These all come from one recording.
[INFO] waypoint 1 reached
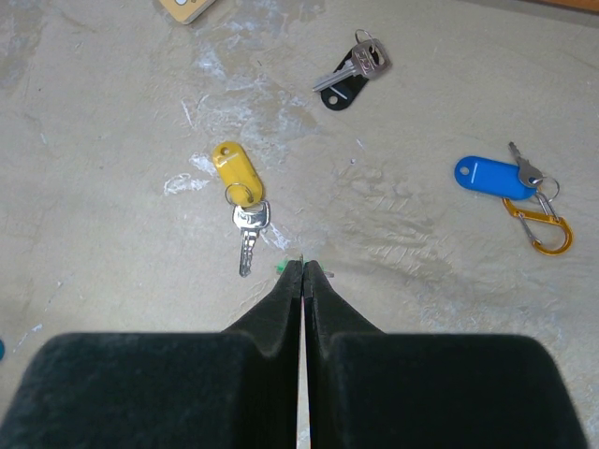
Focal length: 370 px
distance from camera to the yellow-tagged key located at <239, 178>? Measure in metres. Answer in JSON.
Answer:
{"result_m": 0.248}
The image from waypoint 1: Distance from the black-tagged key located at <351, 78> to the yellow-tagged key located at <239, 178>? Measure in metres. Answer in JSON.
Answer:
{"result_m": 0.100}
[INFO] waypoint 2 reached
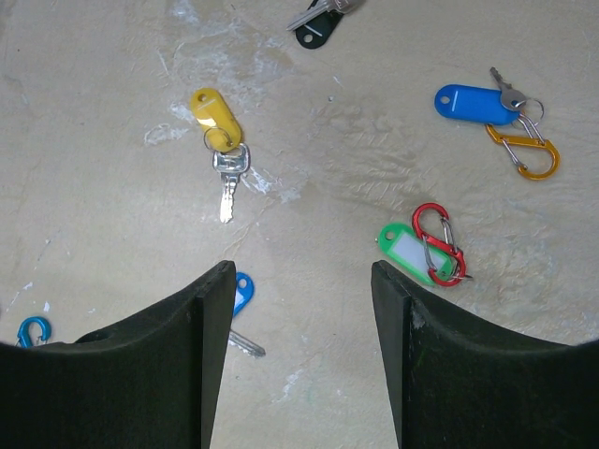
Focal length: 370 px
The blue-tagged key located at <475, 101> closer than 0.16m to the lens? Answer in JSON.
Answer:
{"result": false}
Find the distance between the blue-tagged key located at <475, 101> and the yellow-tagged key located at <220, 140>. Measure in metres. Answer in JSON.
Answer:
{"result_m": 0.162}
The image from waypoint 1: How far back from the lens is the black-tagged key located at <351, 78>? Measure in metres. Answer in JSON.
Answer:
{"result_m": 0.243}
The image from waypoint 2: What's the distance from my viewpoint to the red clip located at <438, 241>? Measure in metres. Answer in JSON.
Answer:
{"result_m": 0.218}
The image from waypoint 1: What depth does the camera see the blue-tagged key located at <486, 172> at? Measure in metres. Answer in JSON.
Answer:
{"result_m": 0.228}
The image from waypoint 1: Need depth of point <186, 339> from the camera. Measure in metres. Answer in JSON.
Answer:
{"result_m": 0.034}
